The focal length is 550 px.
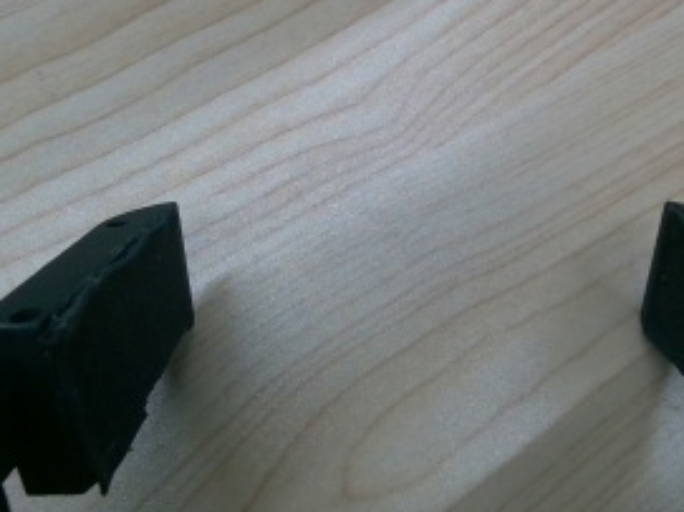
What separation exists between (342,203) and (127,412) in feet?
0.19

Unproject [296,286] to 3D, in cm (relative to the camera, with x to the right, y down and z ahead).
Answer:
(-0.9, 0.6, 10.9)

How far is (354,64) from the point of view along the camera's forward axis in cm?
12.8

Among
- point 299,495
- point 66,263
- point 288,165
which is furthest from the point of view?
point 288,165

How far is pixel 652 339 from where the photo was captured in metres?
0.10

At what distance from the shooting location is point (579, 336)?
10.2 cm

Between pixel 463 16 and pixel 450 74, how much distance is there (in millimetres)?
18

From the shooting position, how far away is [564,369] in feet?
0.33

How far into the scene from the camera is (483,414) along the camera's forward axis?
0.321 feet

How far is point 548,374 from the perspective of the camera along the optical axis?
3.91 inches

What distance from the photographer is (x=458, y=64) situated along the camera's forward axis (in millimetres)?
127

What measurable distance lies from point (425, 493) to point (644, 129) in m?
0.09

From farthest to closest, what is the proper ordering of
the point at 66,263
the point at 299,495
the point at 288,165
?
the point at 288,165, the point at 299,495, the point at 66,263

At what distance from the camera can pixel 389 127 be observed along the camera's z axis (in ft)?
0.40

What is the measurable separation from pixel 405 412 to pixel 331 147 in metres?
0.06

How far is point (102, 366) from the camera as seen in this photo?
7.0cm

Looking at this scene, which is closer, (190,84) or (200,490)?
(200,490)

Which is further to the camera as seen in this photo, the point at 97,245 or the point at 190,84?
the point at 190,84

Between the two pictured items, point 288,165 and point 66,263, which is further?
point 288,165

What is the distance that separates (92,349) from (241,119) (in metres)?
0.07

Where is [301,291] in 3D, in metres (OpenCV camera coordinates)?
(-0.008, 0.007, 0.109)

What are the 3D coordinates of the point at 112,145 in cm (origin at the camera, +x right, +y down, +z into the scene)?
(-5.0, -2.4, 12.3)
